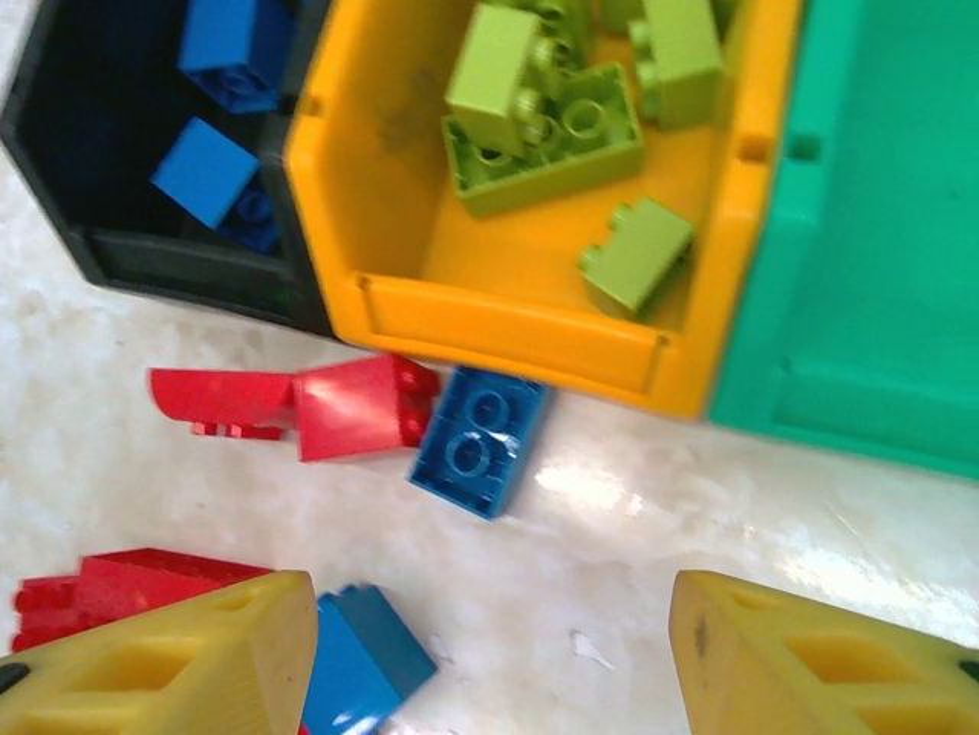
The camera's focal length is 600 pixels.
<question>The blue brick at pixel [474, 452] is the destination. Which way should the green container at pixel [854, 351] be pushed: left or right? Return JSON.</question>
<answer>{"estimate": "left"}</answer>
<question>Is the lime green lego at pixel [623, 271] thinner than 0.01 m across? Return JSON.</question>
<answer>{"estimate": false}</answer>
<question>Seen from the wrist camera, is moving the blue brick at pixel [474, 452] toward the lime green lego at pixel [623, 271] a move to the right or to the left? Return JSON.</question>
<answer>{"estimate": "right"}</answer>
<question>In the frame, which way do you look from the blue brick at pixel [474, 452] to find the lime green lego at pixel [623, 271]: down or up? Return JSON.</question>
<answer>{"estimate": "up"}</answer>
